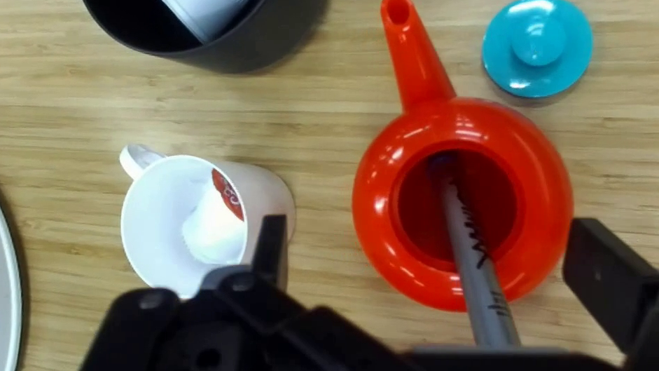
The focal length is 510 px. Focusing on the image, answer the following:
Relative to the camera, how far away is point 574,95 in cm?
28.5

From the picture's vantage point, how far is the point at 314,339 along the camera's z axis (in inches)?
3.55

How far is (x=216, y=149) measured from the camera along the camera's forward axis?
34.8cm

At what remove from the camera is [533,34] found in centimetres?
27.0

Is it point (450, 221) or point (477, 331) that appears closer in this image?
point (477, 331)

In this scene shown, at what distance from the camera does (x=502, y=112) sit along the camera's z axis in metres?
0.229

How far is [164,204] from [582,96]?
24.2cm

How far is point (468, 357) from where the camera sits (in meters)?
0.095

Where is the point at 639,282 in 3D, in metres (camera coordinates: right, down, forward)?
(0.075, 0.024, 0.125)

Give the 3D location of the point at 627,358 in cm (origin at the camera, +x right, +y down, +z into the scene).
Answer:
(5.0, 2.9, 8.6)

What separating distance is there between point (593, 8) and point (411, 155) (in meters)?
0.149

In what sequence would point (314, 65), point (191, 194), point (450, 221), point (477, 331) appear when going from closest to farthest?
point (477, 331) → point (450, 221) → point (191, 194) → point (314, 65)

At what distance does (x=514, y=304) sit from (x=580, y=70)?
13.5 centimetres

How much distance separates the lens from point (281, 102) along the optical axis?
1.096 feet

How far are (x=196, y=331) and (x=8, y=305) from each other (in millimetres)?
339

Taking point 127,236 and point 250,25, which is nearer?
point 250,25

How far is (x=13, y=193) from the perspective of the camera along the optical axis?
39.6 centimetres

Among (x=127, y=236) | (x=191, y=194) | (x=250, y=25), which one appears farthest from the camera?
(x=191, y=194)

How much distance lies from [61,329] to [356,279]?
0.230 meters

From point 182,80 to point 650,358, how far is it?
32.7cm

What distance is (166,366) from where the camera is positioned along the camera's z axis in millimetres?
99

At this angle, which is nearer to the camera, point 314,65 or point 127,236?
point 127,236

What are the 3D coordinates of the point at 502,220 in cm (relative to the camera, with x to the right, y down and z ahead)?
(7.9, 1.6, 23.4)
